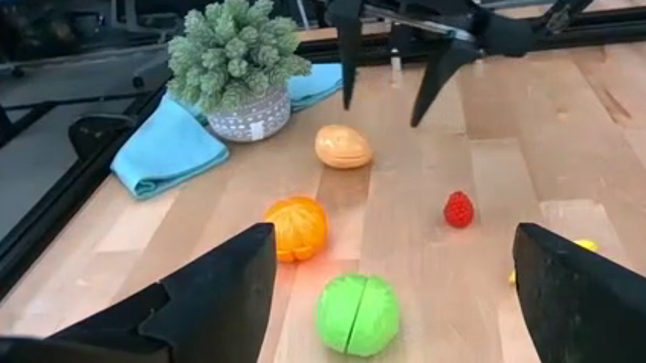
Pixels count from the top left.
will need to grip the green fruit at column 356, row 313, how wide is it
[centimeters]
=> 4.9 centimeters
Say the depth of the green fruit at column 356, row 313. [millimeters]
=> 283 millimeters
